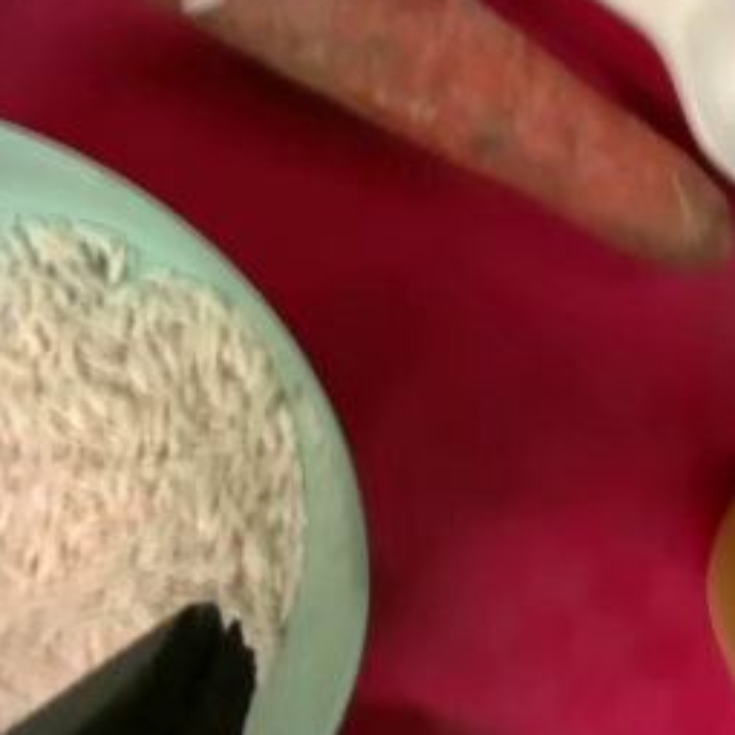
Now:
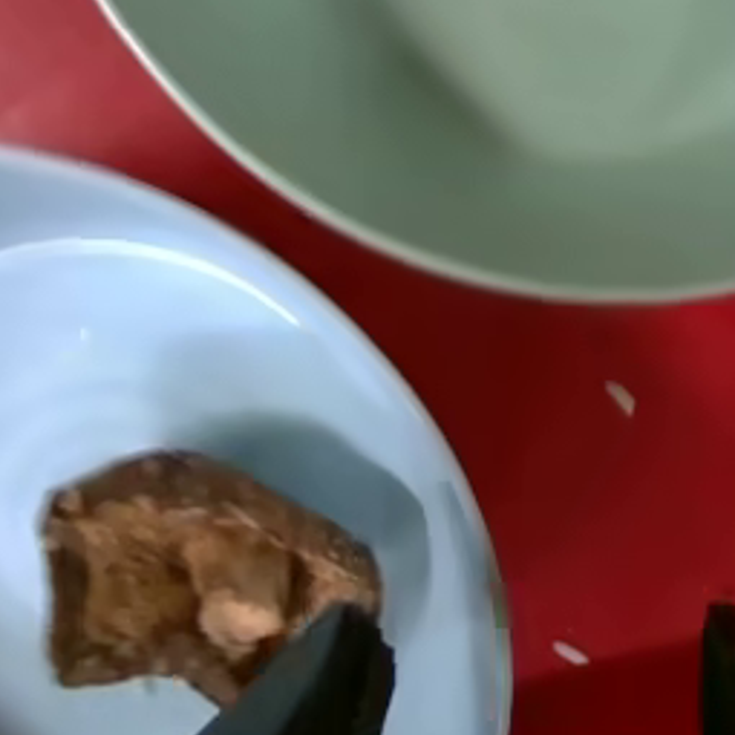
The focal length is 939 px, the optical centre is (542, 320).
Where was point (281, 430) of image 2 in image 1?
out of view
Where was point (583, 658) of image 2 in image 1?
out of view
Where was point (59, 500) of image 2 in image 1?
out of view
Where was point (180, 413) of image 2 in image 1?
out of view
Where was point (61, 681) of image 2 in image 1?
out of view
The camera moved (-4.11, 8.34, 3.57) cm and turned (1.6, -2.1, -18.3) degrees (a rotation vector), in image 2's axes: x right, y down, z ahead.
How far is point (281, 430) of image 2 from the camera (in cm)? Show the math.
Same point in image 1: out of view, so can't triangulate
Estimated depth ≈ 13.1 cm
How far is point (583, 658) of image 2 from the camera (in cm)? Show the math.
Same point in image 1: out of view, so can't triangulate
Estimated depth ≈ 16.0 cm
